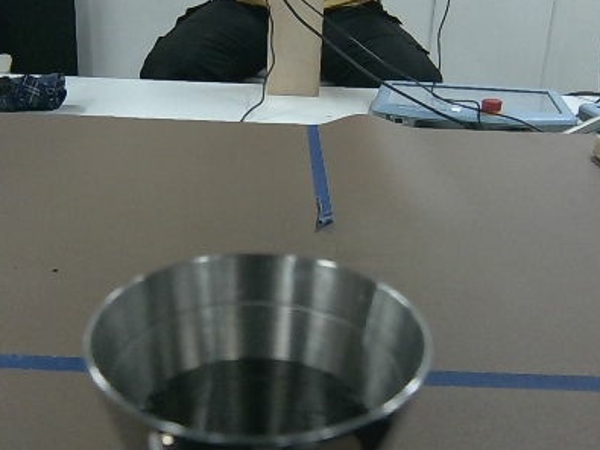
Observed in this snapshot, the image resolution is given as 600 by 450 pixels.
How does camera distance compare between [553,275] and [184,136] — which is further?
[184,136]

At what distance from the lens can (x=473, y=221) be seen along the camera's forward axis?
456 millimetres

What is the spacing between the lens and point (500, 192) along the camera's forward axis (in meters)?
0.510

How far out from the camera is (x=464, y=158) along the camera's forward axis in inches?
22.90

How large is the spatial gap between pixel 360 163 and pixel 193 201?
154 mm

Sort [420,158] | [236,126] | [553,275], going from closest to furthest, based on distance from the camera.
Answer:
[553,275] → [420,158] → [236,126]

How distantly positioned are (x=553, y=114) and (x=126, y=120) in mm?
672

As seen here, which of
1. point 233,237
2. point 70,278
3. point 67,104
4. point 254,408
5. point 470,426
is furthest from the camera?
point 67,104

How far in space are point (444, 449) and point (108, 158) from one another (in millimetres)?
370

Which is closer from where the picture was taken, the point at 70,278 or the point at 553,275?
the point at 70,278

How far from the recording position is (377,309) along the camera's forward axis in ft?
0.363

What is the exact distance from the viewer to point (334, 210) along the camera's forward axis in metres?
0.461

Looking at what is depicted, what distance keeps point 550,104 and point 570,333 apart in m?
0.877

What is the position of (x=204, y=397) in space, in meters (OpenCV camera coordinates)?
(-0.016, 0.028, 0.116)

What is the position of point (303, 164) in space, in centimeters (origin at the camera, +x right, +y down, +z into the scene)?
(0.2, -4.7, 55.1)

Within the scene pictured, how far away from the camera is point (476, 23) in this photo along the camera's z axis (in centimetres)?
247.1

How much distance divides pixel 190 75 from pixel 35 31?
1119 millimetres

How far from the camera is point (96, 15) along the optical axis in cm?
239.5

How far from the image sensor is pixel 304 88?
4.073ft

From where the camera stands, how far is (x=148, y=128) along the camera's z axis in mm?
628

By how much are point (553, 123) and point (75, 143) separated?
711mm

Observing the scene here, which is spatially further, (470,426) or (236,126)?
(236,126)

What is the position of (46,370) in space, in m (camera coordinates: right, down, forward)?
(-0.103, 0.059, 0.286)
